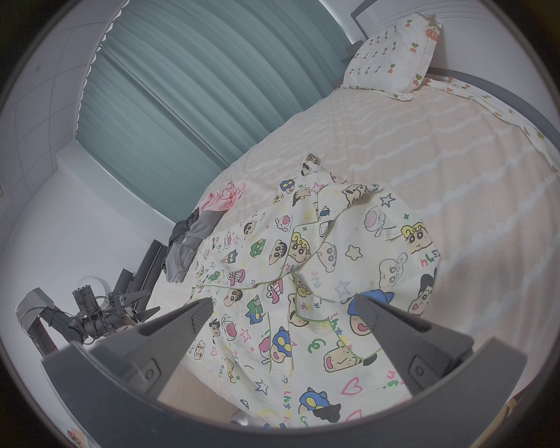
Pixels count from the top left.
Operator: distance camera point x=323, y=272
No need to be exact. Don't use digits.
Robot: Twenty-one centimetres
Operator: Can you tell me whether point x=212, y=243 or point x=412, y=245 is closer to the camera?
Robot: Point x=412, y=245
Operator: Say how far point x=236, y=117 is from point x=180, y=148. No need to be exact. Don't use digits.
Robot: Seventy-six centimetres
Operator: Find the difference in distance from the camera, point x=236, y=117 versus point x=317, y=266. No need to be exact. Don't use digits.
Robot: One hundred centimetres
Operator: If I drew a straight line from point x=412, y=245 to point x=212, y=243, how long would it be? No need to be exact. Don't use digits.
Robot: Fifty-five centimetres
